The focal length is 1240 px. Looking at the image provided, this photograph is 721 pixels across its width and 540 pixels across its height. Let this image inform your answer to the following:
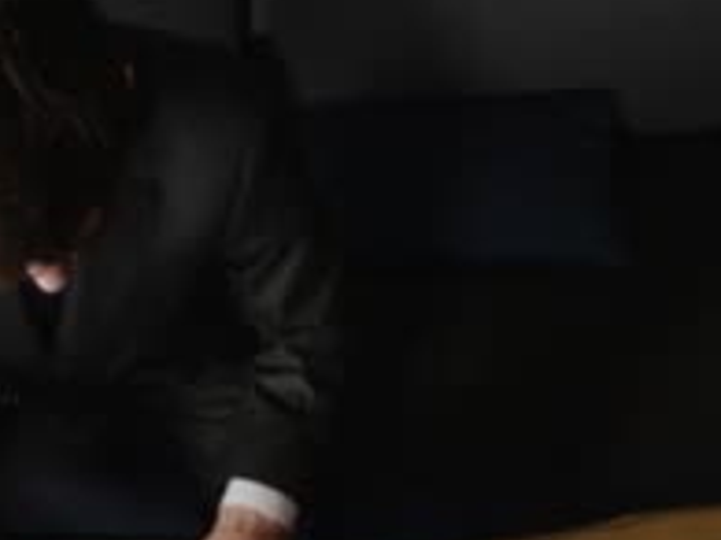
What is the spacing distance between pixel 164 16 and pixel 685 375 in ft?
3.06

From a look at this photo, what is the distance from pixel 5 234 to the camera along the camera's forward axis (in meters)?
0.96

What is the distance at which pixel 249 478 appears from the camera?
129cm

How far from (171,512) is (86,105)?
2.37 feet

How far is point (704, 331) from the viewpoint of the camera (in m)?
1.88

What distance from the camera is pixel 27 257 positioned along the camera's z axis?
995mm

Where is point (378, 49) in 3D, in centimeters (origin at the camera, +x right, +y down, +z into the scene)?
(3, -34, 197)

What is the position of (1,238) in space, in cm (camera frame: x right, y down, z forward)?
(-28, -2, 97)

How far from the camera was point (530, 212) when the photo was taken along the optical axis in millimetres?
1936

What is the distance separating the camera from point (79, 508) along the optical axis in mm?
1561

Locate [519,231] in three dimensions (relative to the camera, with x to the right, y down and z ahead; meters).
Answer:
(0.24, -0.06, 1.93)

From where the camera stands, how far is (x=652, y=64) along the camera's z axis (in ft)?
6.75

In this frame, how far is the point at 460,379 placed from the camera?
71.0 inches

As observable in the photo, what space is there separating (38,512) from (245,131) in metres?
0.59

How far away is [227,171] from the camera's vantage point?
51.9 inches
